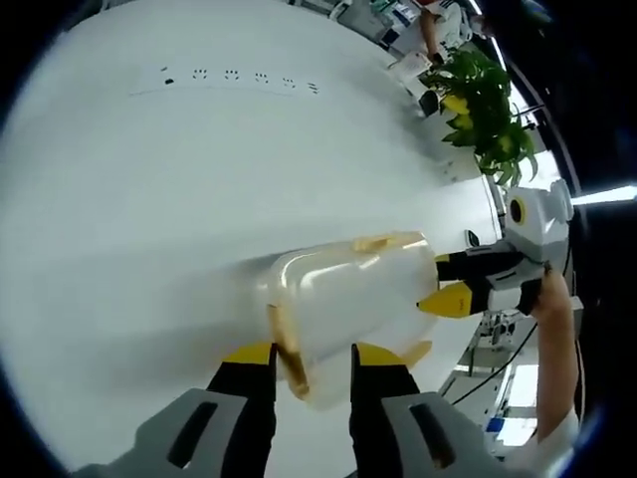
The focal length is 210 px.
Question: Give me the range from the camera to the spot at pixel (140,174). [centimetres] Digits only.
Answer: 12.9

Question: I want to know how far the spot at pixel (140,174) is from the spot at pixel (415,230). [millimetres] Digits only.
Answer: 377

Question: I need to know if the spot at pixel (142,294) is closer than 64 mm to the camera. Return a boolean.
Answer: false

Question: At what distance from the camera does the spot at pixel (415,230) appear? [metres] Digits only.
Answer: 0.324

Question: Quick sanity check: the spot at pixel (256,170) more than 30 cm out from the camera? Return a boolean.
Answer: false

